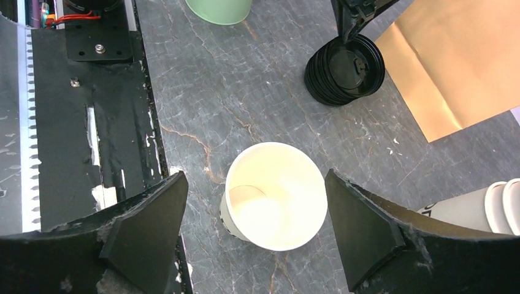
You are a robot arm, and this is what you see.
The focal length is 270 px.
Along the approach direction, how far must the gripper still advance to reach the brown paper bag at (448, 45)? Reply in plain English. The brown paper bag at (448, 45) is 0.280 m ahead.
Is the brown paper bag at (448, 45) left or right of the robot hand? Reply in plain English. Right.
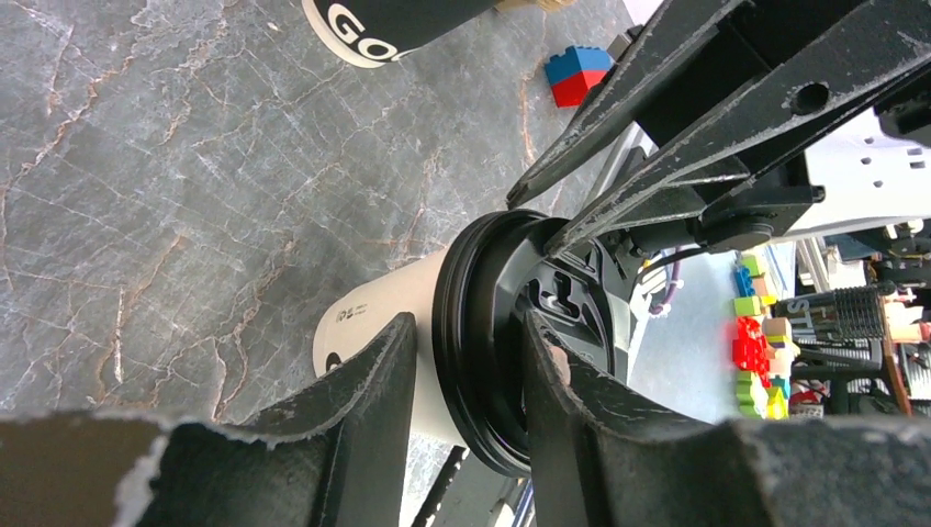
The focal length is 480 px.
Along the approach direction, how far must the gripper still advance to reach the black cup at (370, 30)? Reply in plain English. The black cup at (370, 30) is 0.155 m ahead.
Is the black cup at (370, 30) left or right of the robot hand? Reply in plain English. Left.
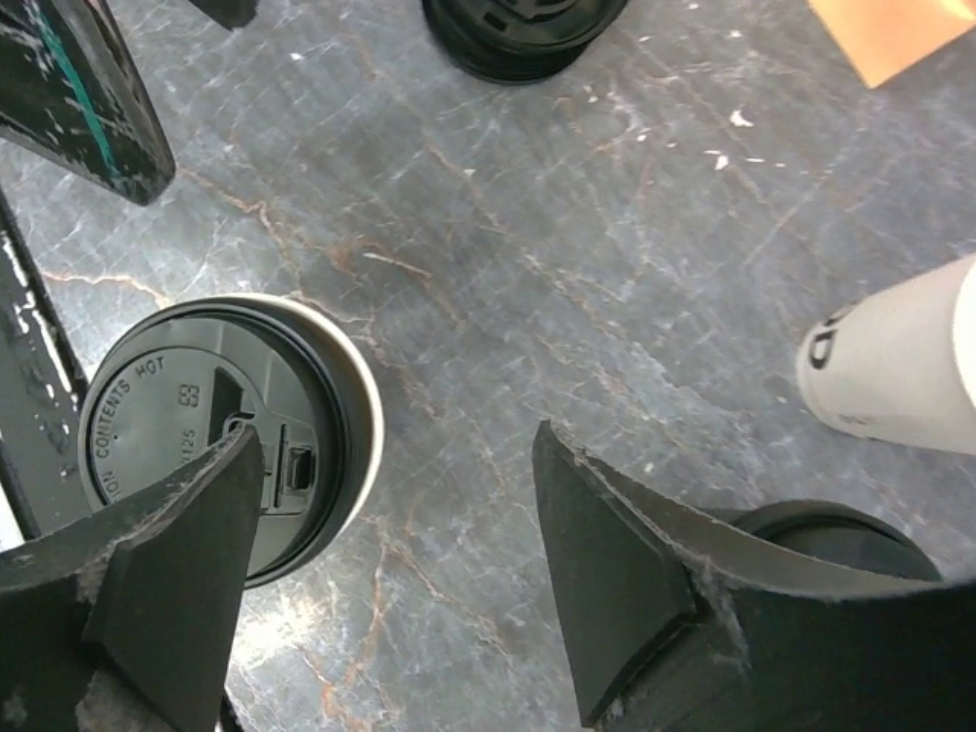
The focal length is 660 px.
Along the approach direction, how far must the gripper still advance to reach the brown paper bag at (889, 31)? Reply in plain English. The brown paper bag at (889, 31) is 0.243 m ahead.
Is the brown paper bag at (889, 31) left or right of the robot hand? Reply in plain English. Right.
